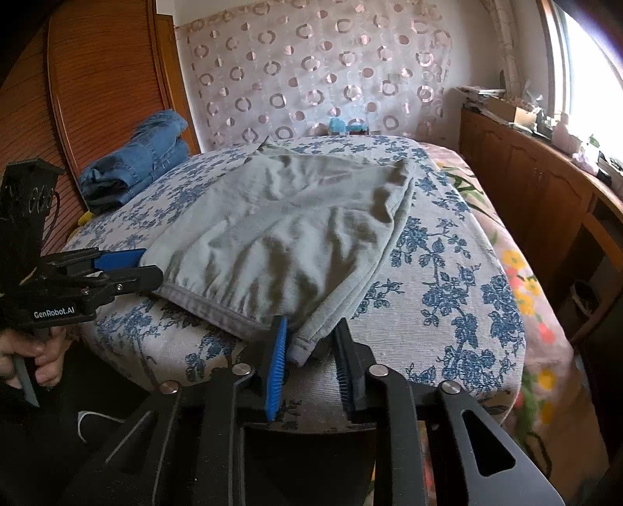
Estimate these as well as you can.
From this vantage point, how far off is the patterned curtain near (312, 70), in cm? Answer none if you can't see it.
156.9
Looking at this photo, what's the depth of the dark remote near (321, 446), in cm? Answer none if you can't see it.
none
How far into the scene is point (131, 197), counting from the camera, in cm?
39.9
